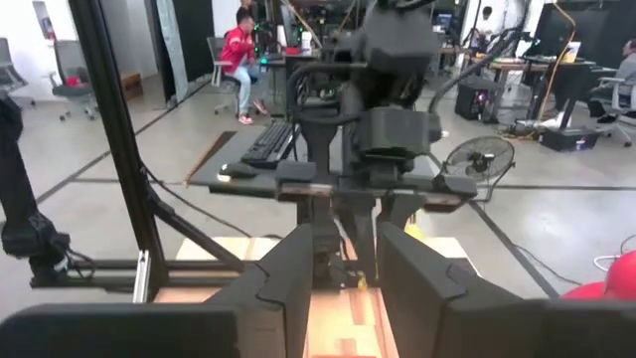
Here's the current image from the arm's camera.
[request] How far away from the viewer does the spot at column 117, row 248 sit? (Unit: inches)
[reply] Roughly 81.5 in from the viewpoint.
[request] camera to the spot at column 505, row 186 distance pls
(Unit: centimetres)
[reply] 301.1 cm or so.
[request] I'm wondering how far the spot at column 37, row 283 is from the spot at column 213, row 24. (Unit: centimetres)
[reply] That's roughly 549.3 cm.
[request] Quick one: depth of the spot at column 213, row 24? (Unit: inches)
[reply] It's about 208.4 in away.
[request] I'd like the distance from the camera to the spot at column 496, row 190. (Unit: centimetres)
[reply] About 293.3 cm.
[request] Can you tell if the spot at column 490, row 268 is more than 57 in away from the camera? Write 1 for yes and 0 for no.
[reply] 1
